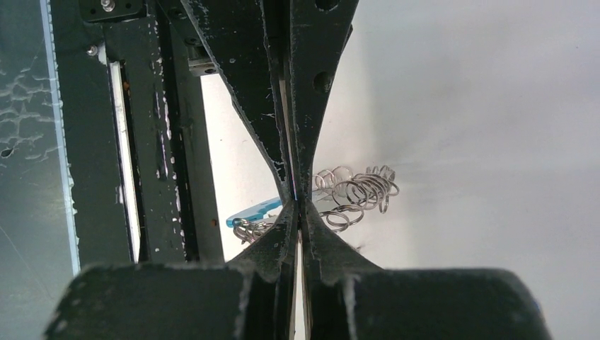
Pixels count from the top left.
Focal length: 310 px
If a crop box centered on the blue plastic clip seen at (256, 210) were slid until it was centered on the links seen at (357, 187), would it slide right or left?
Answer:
right
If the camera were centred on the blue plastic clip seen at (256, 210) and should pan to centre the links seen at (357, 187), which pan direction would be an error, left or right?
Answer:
left
